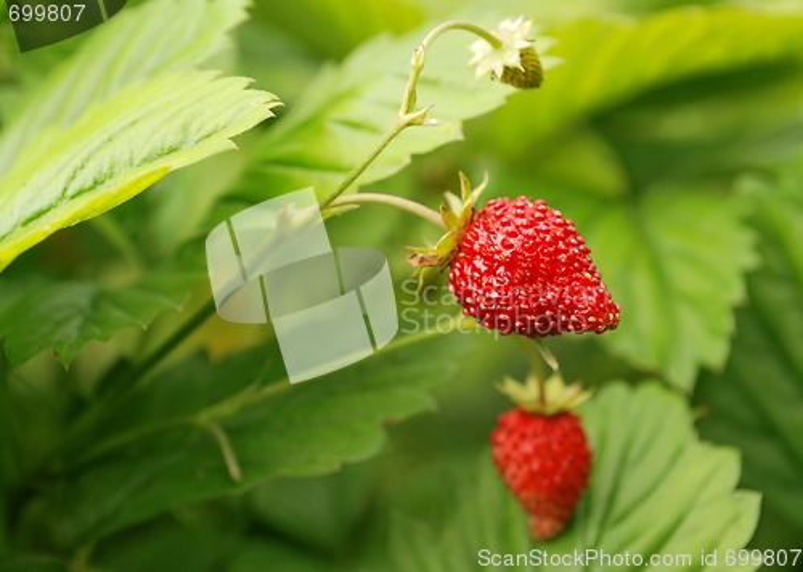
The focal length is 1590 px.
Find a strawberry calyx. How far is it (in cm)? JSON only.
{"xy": [453, 227], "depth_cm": 14.8}
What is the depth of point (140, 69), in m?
0.173
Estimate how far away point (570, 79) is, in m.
0.216
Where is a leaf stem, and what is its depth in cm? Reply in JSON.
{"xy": [410, 98], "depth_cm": 14.4}
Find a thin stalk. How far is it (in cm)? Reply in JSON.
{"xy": [392, 203], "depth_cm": 14.7}
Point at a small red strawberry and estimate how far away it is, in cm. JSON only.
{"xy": [519, 267], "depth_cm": 14.4}
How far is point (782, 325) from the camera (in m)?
0.201
